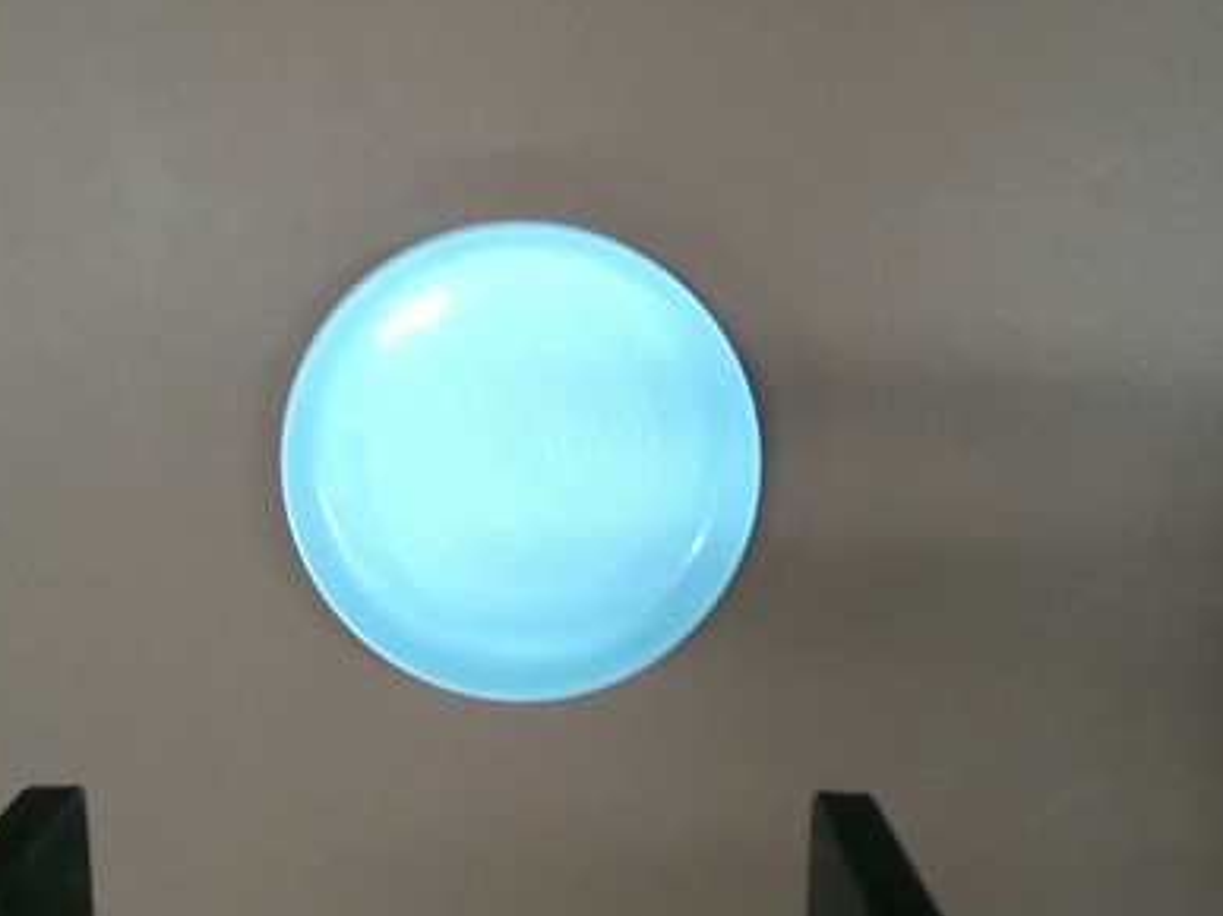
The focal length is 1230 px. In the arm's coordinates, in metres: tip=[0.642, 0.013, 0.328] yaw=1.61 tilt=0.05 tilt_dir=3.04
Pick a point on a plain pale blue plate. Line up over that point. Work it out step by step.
Plain pale blue plate: pixel (519, 418)
Going straight down, the gripper lands at: (495, 526)
Gap right in the image ≈ 0.010 m
Gap up in the image ≈ 0.044 m
Image right, in the arm's axes = (cos(yaw), sin(yaw)) = (cos(1.61), sin(1.61)) = (-0.039, 0.999)
Image up, in the arm's axes = (-sin(yaw), cos(yaw)) = (-0.999, -0.039)
Move = gap right * image right + gap up * image up = 0.010 * (-0.039, 0.999) + 0.044 * (-0.999, -0.039) = (-0.044, 0.008) m
New position = tip + move = (0.642, 0.013) + (-0.044, 0.008) = (0.598, 0.021) m
Length of the move = sqrt((-0.044)^2 + 0.008^2) = 0.045 m
Lined up to begin with (within 0.02 m)? 0.045 >= 0.02, so no
